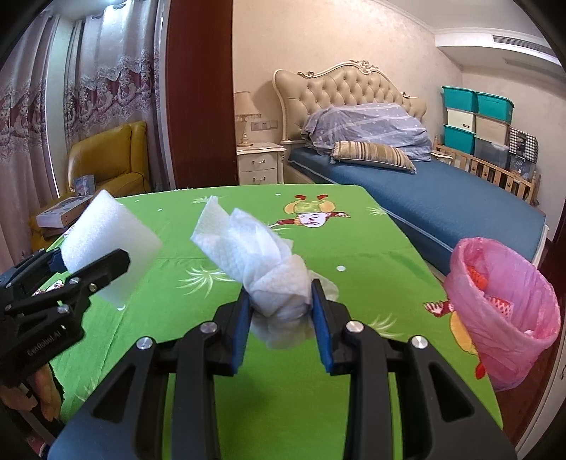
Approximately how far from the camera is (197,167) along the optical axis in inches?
31.76

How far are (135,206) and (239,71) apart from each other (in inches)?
70.15

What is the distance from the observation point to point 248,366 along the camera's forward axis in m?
0.157

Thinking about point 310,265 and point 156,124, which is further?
point 156,124

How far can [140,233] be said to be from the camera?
134 millimetres

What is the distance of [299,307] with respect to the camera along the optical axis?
0.328ft

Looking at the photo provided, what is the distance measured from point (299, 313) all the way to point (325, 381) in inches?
3.67

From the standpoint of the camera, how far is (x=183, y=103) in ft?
2.181

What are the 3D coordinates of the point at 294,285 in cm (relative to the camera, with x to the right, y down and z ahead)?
(0.6, 2.5, 10.1)

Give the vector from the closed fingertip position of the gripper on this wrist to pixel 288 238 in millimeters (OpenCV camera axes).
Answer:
(9, -28, 196)

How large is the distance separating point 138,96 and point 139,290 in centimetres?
194.4

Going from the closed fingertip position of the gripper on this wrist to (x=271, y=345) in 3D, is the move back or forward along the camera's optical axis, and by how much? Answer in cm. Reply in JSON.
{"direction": "back", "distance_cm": 1.9}

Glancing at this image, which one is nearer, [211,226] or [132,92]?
[211,226]

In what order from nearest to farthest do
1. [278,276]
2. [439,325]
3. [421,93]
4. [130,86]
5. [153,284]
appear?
[278,276]
[439,325]
[153,284]
[130,86]
[421,93]

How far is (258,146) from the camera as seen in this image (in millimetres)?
1762

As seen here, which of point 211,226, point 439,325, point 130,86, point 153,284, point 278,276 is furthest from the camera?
point 130,86

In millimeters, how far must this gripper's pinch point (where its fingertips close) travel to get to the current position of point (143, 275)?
115

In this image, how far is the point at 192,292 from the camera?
23.2 centimetres

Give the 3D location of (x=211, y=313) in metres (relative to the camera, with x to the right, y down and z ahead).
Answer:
(-0.072, 0.082, 0.206)

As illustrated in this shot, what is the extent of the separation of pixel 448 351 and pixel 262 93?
2.144 m

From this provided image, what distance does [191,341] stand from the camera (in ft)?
0.217

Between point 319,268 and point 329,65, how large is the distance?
233.5 cm

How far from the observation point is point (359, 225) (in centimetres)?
35.3

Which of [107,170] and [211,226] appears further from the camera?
[107,170]

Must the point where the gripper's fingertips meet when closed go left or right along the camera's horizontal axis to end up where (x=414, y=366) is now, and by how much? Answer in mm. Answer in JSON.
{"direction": "right", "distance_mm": 42}

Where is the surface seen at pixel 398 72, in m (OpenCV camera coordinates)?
(1.473, -2.021, 1.902)

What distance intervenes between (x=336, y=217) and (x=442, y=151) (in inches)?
133.18
